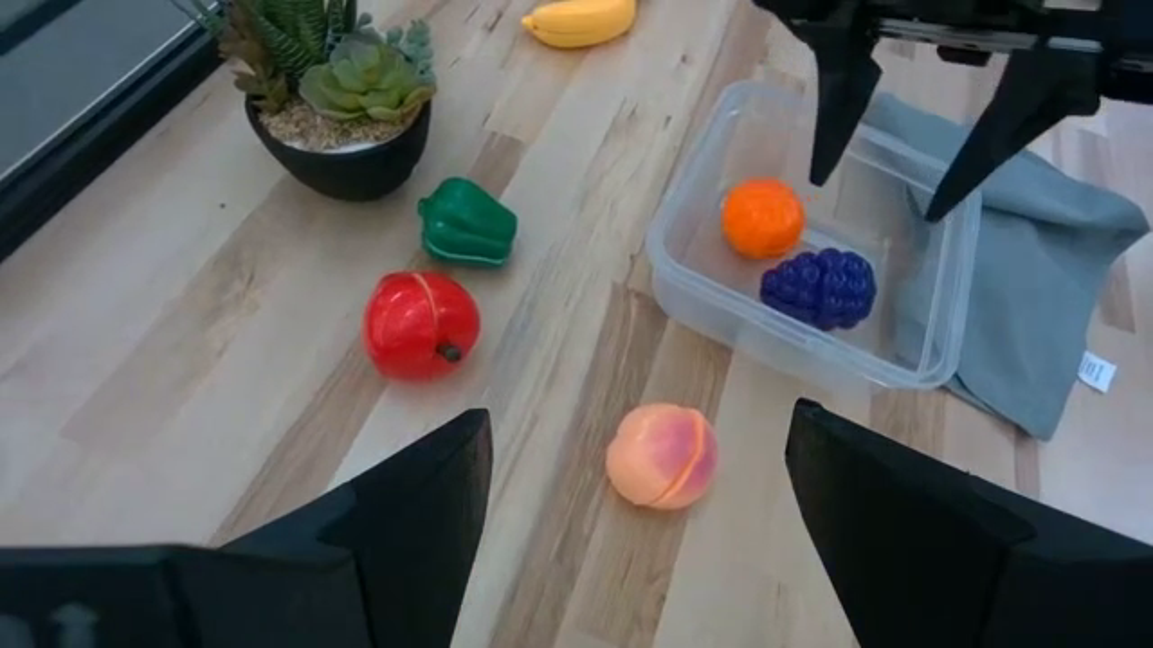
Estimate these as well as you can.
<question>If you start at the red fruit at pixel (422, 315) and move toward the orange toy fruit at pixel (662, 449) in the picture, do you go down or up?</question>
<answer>down</answer>
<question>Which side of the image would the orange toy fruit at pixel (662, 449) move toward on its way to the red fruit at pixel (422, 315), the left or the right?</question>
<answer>left</answer>
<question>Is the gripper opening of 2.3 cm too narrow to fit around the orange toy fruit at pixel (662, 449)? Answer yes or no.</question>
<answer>yes</answer>
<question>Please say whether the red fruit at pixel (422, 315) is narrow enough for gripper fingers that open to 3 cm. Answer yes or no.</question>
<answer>no</answer>
